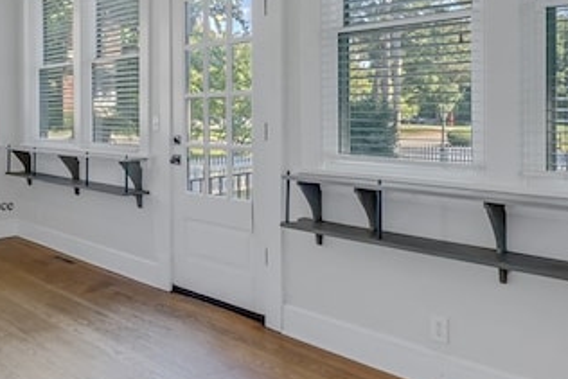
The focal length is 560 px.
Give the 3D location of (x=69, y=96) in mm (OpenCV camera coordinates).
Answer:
(-1977, -865, 5059)

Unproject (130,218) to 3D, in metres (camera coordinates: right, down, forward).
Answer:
(-1.21, 0.21, 4.44)

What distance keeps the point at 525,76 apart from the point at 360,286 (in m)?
1.33

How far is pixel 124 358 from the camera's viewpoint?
3.05 metres

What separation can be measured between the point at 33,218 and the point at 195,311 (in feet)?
9.02

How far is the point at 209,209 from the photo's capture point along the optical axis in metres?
3.78

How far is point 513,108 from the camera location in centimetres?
240

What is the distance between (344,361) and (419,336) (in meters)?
0.44

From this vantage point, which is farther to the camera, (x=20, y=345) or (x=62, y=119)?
(x=62, y=119)

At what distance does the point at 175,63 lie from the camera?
153 inches

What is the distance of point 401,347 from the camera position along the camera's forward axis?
2.87 meters

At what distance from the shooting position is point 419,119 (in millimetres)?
2762

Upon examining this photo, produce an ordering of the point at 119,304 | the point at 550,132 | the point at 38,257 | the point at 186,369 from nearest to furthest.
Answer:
the point at 550,132 < the point at 186,369 < the point at 119,304 < the point at 38,257

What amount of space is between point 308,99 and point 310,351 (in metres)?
1.36

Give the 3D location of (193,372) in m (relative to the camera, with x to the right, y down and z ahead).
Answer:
(-0.45, 0.89, 2.89)

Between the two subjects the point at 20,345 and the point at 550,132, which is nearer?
the point at 550,132

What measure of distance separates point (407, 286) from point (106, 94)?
3.02 m

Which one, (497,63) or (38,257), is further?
(38,257)

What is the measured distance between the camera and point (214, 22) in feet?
11.9

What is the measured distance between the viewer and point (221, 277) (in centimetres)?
378

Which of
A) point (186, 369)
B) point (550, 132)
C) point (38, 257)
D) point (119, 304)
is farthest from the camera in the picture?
point (38, 257)

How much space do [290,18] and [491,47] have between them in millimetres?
1185

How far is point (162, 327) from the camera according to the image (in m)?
3.46
